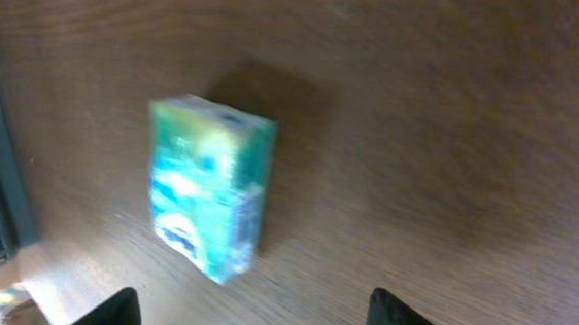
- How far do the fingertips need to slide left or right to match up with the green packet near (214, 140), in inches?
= left: 0.5
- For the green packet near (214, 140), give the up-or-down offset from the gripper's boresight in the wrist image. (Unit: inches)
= up: 1.4
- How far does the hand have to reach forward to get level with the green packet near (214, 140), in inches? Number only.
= 1.8
